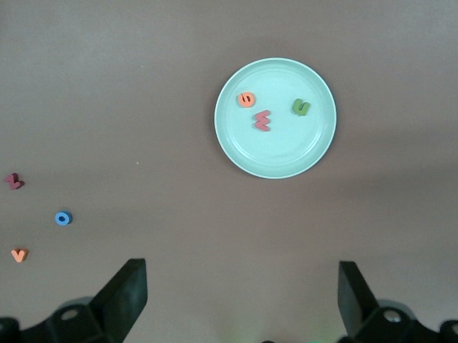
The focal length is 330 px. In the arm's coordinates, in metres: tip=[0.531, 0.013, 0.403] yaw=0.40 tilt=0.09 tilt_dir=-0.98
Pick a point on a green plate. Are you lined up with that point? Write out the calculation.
Green plate: pixel (282, 152)
Where the gripper would land: (254, 137)
Gap right in the picture ≈ 0.049 m
Gap up in the picture ≈ -0.028 m
Picture right, in the arm's axes = (cos(yaw), sin(yaw)) = (cos(0.40), sin(0.40)) = (0.921, 0.389)
Picture up, in the arm's axes = (-sin(yaw), cos(yaw)) = (-0.389, 0.921)
Move = gap right × picture right + gap up × picture up = 0.049 × (0.921, 0.389) + (-0.028) × (-0.389, 0.921) = (0.056, -0.007) m
New position = tip + move = (0.531, 0.013) + (0.056, -0.007) = (0.587, 0.006) m
Distance to move = √(0.056² + (-0.007)²) = 0.056 m
Lined up (within 0.02 m)? 0.056 ≥ 0.02, so no
